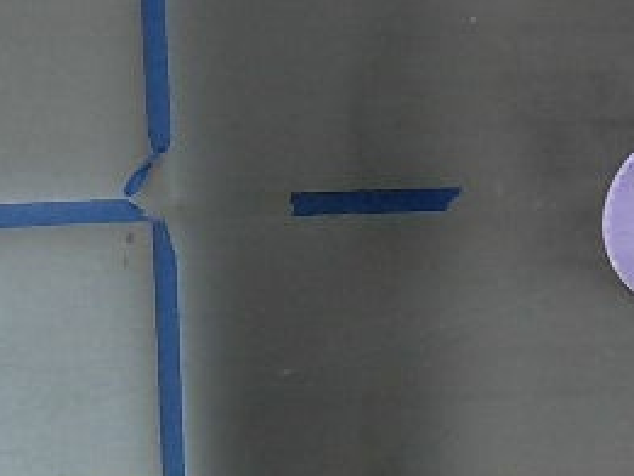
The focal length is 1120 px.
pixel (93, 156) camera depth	48 cm
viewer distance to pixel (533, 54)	50 cm
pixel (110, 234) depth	48 cm
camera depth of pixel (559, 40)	50 cm
